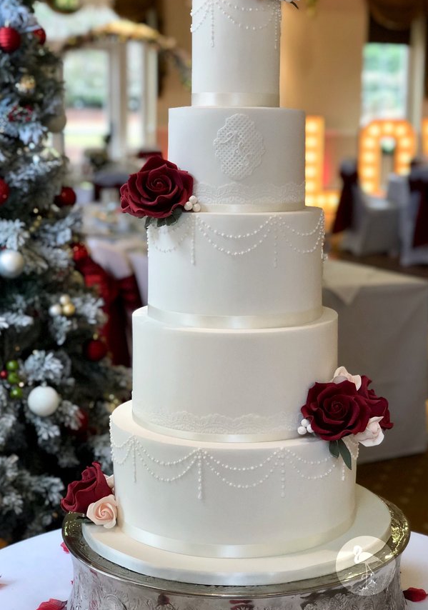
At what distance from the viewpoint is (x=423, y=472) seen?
13.0 feet

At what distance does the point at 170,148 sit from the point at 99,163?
760 centimetres

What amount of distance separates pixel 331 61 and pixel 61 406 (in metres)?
11.6

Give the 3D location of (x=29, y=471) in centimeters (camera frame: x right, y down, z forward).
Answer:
(-55, 50, 271)

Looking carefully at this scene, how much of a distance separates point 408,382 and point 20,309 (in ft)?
6.96

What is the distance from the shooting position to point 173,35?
42.6 ft

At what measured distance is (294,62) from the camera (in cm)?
1292

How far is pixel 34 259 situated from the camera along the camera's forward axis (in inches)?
100

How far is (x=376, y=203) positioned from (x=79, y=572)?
9.21 metres

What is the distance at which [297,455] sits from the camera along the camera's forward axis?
156 centimetres

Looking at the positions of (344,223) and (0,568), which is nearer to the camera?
(0,568)

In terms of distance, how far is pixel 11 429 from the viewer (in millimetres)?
2558

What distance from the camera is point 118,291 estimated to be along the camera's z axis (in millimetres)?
4292

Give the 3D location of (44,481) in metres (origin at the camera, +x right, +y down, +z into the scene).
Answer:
(-0.49, 0.51, 2.61)

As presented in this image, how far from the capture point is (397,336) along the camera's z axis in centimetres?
405

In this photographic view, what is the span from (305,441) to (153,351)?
12.3 inches

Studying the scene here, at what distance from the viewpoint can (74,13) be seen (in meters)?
12.4

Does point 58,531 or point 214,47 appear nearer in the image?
point 214,47

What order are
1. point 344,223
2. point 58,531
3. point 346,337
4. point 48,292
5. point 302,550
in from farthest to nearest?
point 344,223, point 346,337, point 48,292, point 58,531, point 302,550

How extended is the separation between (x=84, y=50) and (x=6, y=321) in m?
11.4

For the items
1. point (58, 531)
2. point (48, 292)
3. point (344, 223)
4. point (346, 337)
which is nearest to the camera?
point (58, 531)

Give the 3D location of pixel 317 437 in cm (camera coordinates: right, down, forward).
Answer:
(18, 23, 158)

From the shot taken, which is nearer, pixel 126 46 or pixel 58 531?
pixel 58 531
